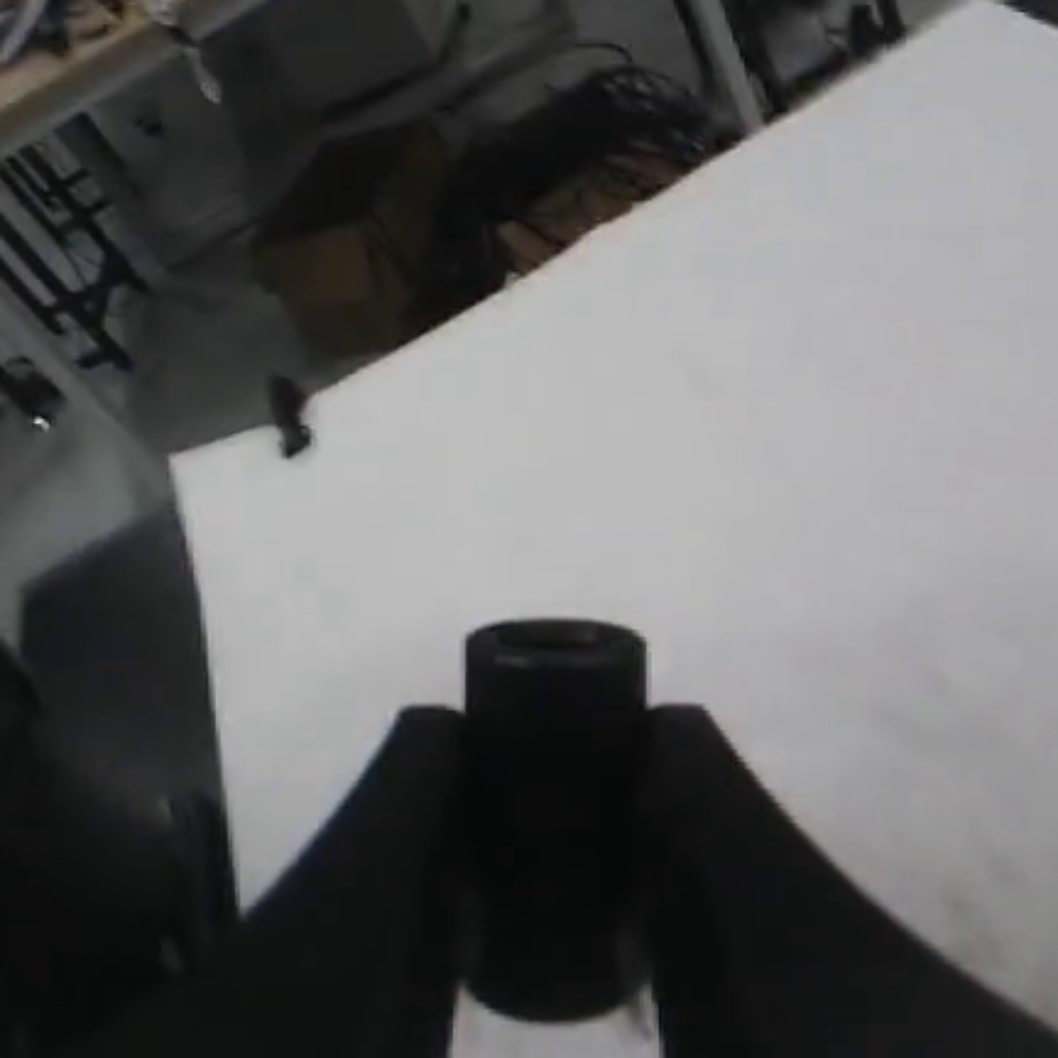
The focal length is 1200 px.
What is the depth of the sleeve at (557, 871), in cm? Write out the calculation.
Physical size ≈ 3.5 cm
Endpoints: (557, 620), (557, 1022)
Size in the image = 1022 - 620 = 402 px
Depth = focal length * physical size / size in the image = 1200 * 3.5 / 402 = 10.4 cm
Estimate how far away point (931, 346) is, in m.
0.558
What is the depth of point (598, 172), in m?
2.074
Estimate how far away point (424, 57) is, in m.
3.042
